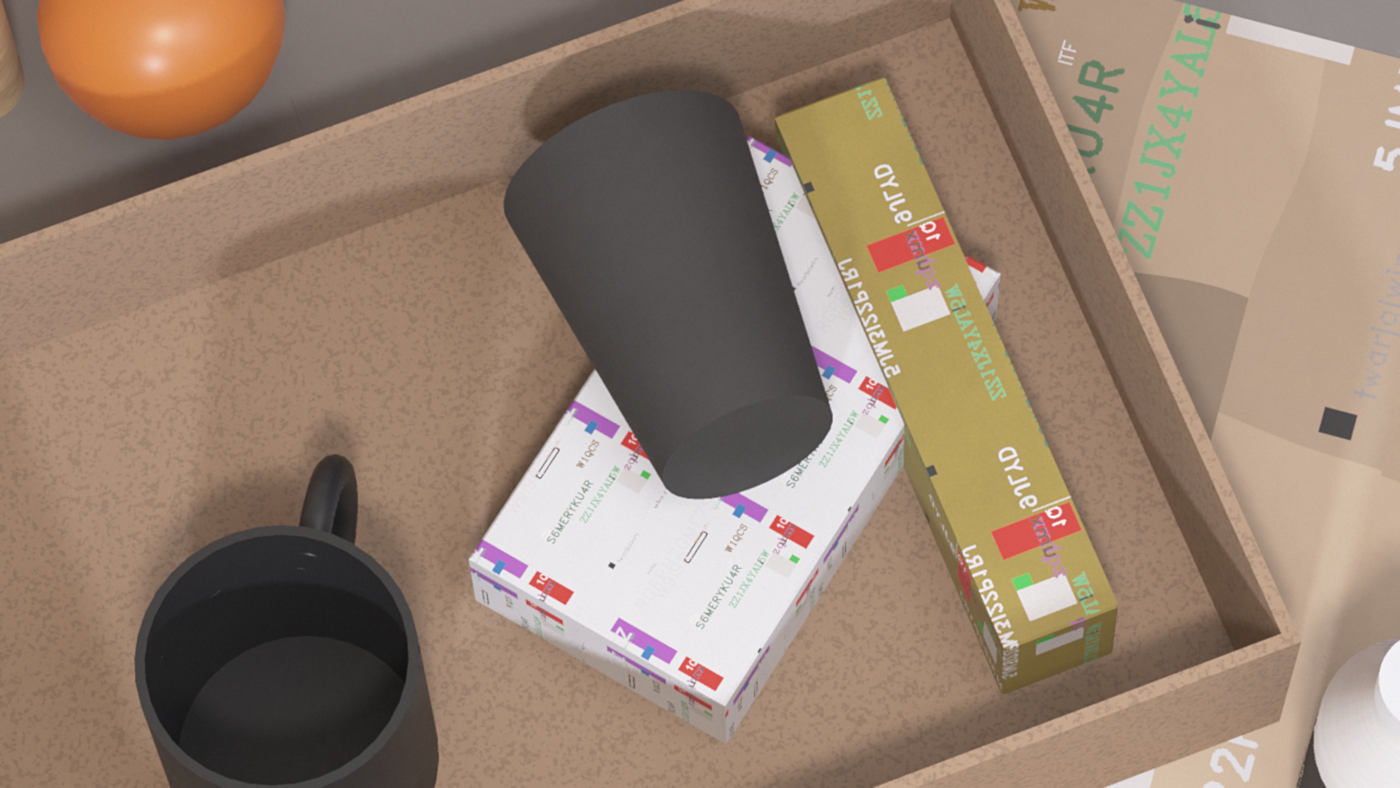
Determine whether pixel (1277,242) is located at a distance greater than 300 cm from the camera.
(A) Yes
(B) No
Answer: (B) No
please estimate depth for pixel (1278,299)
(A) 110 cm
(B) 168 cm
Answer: (B) 168 cm
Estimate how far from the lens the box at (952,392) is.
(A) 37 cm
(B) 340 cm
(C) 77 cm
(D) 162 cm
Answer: (D) 162 cm
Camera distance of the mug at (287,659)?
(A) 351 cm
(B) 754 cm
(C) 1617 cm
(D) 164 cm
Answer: (D) 164 cm
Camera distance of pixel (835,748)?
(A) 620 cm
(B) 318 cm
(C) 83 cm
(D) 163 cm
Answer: (D) 163 cm
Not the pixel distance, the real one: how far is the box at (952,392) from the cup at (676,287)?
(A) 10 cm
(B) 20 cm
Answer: (A) 10 cm
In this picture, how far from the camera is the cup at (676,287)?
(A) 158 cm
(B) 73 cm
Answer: (A) 158 cm
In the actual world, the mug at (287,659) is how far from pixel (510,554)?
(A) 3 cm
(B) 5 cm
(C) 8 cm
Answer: (C) 8 cm
